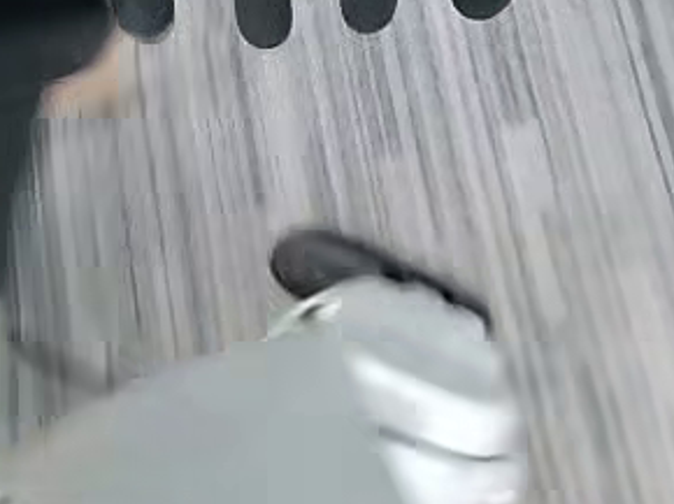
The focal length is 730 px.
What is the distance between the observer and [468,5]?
0.590 feet

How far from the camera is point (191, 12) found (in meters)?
0.672

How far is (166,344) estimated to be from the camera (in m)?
0.630

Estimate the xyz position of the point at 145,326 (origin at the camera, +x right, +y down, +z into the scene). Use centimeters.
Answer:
(-16.7, 6.6, 63.4)

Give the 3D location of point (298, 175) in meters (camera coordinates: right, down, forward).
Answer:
(-0.032, -0.069, 0.646)

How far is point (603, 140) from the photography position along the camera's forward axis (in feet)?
2.088

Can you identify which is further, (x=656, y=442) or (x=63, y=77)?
(x=656, y=442)

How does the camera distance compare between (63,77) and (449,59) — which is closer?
(63,77)

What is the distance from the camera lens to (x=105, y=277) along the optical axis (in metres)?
0.641

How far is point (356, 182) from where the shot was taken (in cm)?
64.2

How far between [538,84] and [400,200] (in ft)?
0.504

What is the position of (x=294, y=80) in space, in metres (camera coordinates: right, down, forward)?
(-0.037, -0.159, 0.659)

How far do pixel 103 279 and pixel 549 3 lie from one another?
46.6cm

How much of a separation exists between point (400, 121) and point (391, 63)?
0.182 ft

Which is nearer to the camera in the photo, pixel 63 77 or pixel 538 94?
pixel 63 77

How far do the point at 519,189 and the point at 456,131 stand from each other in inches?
2.80

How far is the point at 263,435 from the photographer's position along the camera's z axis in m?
0.244

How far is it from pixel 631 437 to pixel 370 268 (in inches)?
9.16

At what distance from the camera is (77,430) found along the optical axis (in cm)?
19.7

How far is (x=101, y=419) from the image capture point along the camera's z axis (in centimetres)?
20.6

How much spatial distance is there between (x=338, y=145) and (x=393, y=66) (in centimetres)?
8.8
